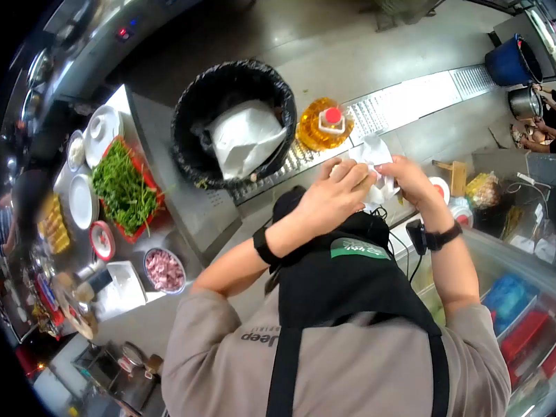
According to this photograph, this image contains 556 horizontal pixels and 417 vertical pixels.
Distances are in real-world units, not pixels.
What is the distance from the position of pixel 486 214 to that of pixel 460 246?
132.6 centimetres

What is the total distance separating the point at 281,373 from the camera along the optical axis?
159mm

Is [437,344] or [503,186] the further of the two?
[503,186]

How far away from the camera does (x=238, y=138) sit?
865 millimetres

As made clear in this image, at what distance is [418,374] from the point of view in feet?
0.42

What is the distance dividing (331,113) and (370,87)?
0.81 meters

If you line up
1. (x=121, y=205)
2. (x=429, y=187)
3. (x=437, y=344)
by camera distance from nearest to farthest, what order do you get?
1. (x=437, y=344)
2. (x=429, y=187)
3. (x=121, y=205)

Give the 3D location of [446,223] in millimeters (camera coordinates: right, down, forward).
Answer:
(283, 27, 278)

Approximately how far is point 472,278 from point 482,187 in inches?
56.98

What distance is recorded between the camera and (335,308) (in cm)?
22.7

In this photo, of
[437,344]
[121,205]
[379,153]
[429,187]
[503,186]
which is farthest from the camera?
[503,186]

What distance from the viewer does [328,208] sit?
0.32 metres

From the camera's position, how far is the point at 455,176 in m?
1.10

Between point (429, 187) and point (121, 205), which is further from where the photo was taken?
point (121, 205)

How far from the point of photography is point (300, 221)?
13.09 inches

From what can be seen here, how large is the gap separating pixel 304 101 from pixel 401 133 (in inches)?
30.21

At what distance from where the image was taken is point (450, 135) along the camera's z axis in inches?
50.88

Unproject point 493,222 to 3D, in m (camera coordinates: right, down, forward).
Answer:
(1.538, 0.107, 0.943)

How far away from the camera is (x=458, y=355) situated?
132 mm

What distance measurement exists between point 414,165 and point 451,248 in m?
0.17

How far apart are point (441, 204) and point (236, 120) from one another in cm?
87.5

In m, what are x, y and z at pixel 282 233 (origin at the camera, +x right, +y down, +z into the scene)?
(0.007, 0.040, 0.339)
